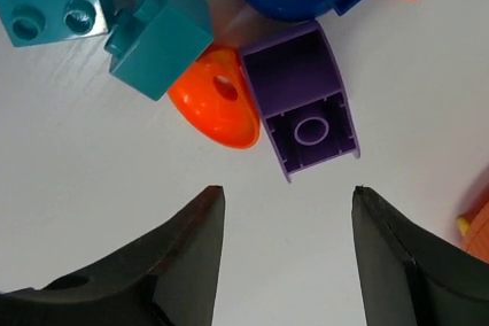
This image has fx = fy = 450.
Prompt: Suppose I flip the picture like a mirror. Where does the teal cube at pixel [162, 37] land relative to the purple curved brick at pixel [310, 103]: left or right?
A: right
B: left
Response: A

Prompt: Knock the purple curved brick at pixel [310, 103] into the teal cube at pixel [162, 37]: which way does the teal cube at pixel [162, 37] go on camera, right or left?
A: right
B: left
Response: B

